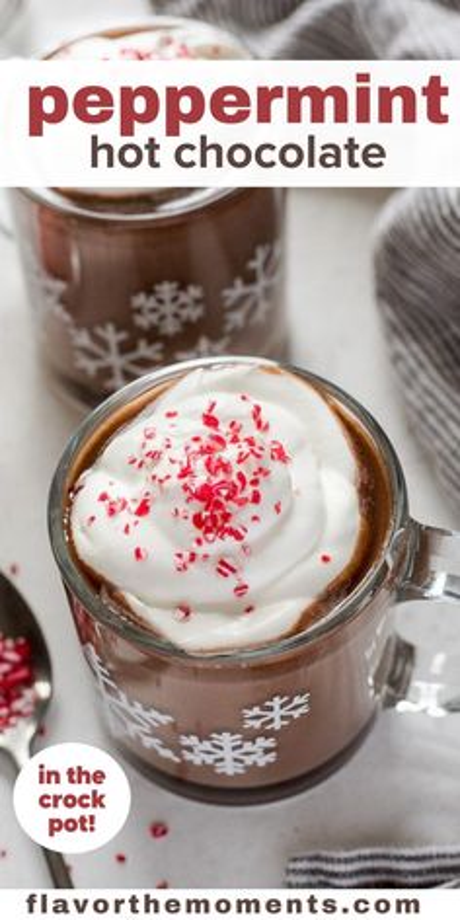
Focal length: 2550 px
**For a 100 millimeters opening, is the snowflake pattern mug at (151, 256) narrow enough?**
yes

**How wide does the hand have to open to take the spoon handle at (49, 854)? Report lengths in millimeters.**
7

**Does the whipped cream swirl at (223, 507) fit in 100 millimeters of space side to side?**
yes

